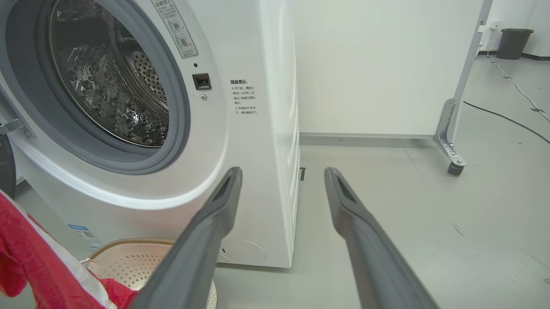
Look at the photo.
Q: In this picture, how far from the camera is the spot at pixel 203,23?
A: about 21.8 cm
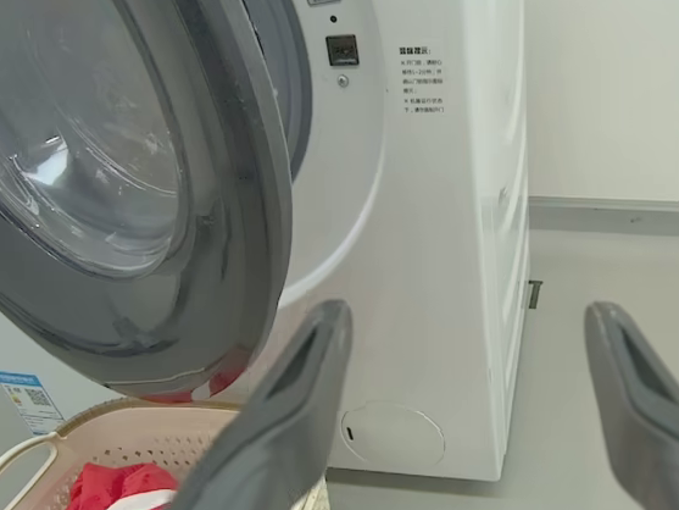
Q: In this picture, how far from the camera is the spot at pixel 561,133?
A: about 94.0 cm
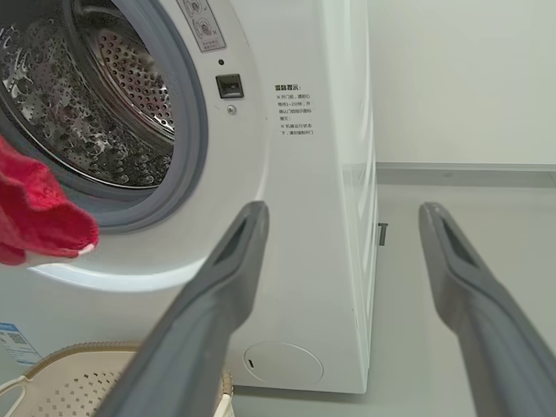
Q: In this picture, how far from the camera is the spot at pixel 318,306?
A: about 43.3 cm
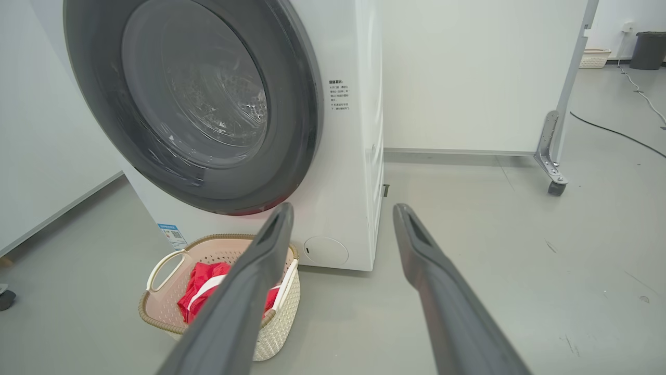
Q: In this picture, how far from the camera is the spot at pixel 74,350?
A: about 53.7 cm
